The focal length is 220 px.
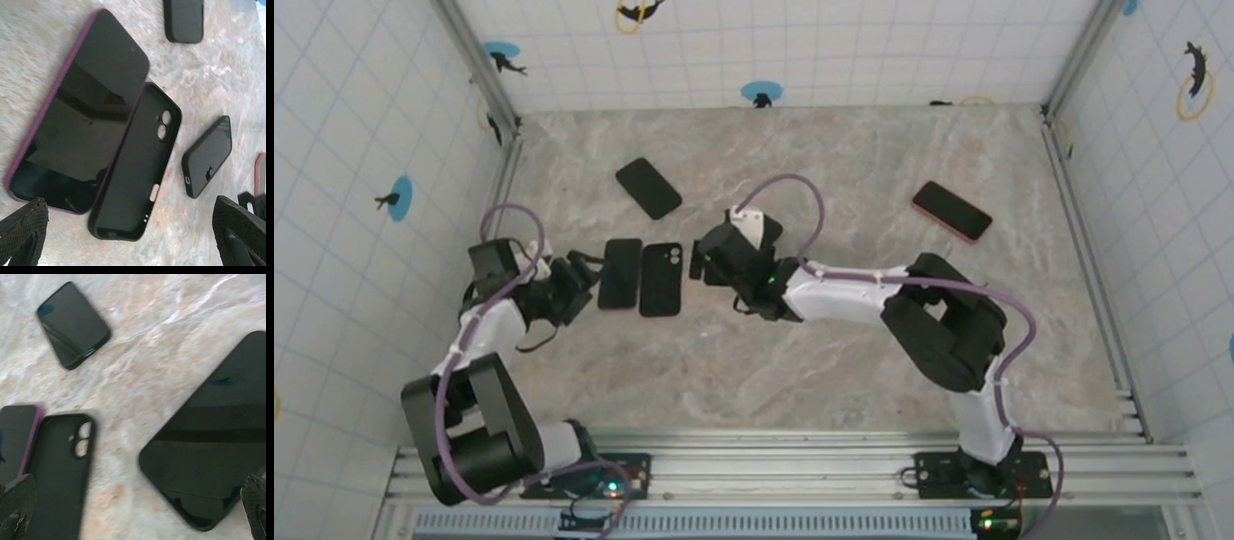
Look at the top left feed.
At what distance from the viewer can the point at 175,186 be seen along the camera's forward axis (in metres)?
0.28

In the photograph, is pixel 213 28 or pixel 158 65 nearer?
pixel 158 65

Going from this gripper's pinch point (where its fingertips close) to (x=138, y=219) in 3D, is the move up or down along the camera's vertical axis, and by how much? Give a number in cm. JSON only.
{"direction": "down", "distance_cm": 5.6}

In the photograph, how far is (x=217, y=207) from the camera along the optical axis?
0.300ft

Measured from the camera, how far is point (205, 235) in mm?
375

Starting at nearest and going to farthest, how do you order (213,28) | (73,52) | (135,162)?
1. (73,52)
2. (135,162)
3. (213,28)

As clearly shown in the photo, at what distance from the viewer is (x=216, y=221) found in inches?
3.65

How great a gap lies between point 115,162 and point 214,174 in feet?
0.72

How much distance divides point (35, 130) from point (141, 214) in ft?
0.48

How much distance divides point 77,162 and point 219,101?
11.30 inches

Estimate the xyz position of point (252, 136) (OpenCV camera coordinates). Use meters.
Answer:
(0.298, 0.009, 0.547)

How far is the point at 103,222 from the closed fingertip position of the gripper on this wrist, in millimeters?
103

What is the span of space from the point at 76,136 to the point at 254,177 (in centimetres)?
59.5

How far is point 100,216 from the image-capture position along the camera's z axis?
0.592ft

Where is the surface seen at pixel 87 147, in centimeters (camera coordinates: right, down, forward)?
(-3.4, 1.0, 15.9)

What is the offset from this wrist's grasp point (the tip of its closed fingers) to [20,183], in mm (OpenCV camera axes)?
(-66, -3, 32)

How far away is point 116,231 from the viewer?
20.0cm

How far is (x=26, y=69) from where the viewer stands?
13.1 centimetres

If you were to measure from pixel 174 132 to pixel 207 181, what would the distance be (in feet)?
0.41

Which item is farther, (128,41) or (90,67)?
(128,41)

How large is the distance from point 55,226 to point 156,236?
14.4 centimetres

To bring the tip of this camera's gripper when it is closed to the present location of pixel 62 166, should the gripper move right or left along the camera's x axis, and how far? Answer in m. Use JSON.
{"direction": "left", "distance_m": 0.047}

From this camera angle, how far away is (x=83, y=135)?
0.15 m

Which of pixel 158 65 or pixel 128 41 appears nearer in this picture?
pixel 128 41

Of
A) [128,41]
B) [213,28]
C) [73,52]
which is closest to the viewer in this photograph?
[73,52]

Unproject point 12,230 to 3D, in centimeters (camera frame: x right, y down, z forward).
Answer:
(-3.8, 3.1, 6.7)

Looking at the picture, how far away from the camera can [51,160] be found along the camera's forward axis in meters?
0.14
